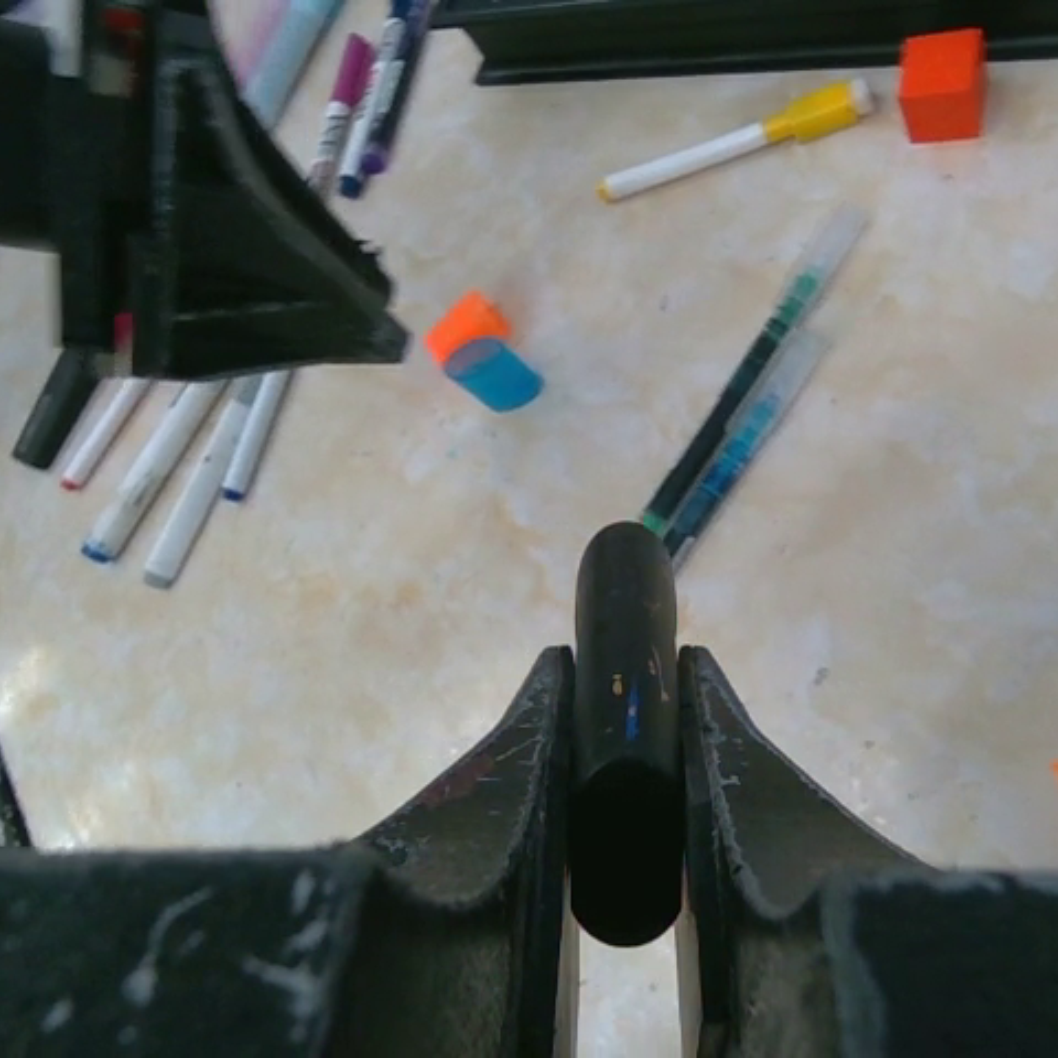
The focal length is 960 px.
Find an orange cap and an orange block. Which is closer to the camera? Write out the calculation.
Orange cap: pixel (477, 320), depth ≈ 38.6 cm
Orange block: pixel (944, 56), depth ≈ 31.9 cm
Comparison: 31.9 < 38.6
Closer to the camera: orange block
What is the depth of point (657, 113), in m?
0.40
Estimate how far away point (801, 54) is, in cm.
37.0
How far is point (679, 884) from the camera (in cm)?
10.9
